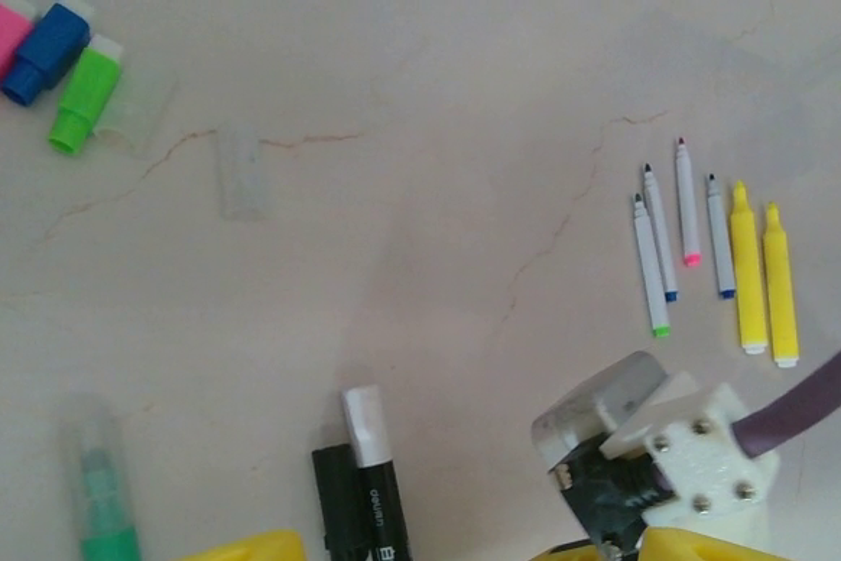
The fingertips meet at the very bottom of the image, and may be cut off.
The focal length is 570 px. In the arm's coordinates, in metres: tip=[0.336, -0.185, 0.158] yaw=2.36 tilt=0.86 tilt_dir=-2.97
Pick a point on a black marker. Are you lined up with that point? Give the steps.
Black marker: pixel (348, 538)
Going straight down, the gripper lands at: (262, 512)
Offset right in the image ≈ 0.030 m
Offset up in the image ≈ -0.010 m
Image right, in the arm's axes = (cos(yaw), sin(yaw)) = (cos(2.36), sin(2.36)) = (-0.710, 0.704)
Image up, in the arm's axes = (-sin(yaw), cos(yaw)) = (-0.704, -0.710)
Move = offset right × image right + offset up × image up = 0.030 × (-0.710, 0.704) + (-0.010) × (-0.704, -0.710) = (-0.014, 0.028) m
Goal = tip + move = (0.336, -0.185) + (-0.014, 0.028) = (0.322, -0.157) m
Distance to move = √((-0.014)² + 0.028²) = 0.031 m
Lined up (within 0.02 m)? 0.031 ≥ 0.02, so no
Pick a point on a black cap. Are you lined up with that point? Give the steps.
Black cap: pixel (335, 463)
Going straight down, the gripper lands at: (262, 512)
Offset right in the image ≈ 0.023 m
Offset up in the image ≈ 0.018 m
Image right, in the arm's axes = (cos(yaw), sin(yaw)) = (cos(2.36), sin(2.36)) = (-0.710, 0.704)
Image up, in the arm's axes = (-sin(yaw), cos(yaw)) = (-0.704, -0.710)
Move = offset right × image right + offset up × image up = 0.023 × (-0.710, 0.704) + 0.018 × (-0.704, -0.710) = (-0.029, 0.003) m
Goal = tip + move = (0.336, -0.185) + (-0.029, 0.003) = (0.307, -0.182) m
Distance to move = √((-0.029)² + 0.003²) = 0.029 m
Lined up (within 0.02 m)? 0.029 ≥ 0.02, so no
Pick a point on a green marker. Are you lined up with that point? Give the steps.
Green marker: pixel (97, 71)
Going straight down, the gripper lands at: (262, 512)
Offset right in the image ≈ -0.067 m
Offset up in the image ≈ 0.147 m
Image right, in the arm's axes = (cos(yaw), sin(yaw)) = (cos(2.36), sin(2.36)) = (-0.710, 0.704)
Image up, in the arm's axes = (-sin(yaw), cos(yaw)) = (-0.704, -0.710)
Move = offset right × image right + offset up × image up = -0.067 × (-0.710, 0.704) + 0.147 × (-0.704, -0.710) = (-0.056, -0.152) m
Goal = tip + move = (0.336, -0.185) + (-0.056, -0.152) = (0.280, -0.337) m
Distance to move = √((-0.056)² + (-0.152)²) = 0.162 m
Lined up (within 0.02 m)? 0.162 ≥ 0.02, so no
